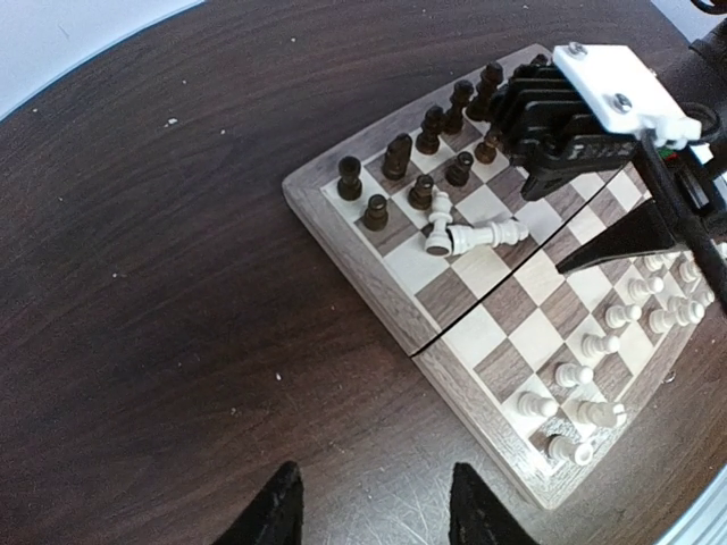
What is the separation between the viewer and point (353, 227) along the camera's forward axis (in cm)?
24.1

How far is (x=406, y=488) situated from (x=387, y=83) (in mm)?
319

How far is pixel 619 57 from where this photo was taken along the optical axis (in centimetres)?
10.5

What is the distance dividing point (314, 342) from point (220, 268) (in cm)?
8.5

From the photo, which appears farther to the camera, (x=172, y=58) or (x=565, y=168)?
(x=172, y=58)

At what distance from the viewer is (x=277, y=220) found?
10.46 inches

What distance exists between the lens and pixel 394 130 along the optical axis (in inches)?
10.33

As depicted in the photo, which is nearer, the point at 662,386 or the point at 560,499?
the point at 560,499

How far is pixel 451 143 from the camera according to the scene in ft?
0.860

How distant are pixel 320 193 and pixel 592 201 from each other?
0.668ft

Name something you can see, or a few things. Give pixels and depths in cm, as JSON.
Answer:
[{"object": "dark table", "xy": [170, 284], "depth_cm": 25.0}]

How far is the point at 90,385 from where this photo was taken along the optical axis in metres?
0.227

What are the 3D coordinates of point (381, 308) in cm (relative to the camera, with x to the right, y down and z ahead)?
(0.4, 1.5, 23.0)

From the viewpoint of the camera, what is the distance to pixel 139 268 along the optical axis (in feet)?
0.823

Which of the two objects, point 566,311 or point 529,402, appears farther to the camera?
point 566,311

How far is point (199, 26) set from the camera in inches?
12.51

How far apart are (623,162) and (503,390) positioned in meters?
0.154

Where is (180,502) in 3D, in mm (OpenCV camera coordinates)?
(-134, 152, 212)
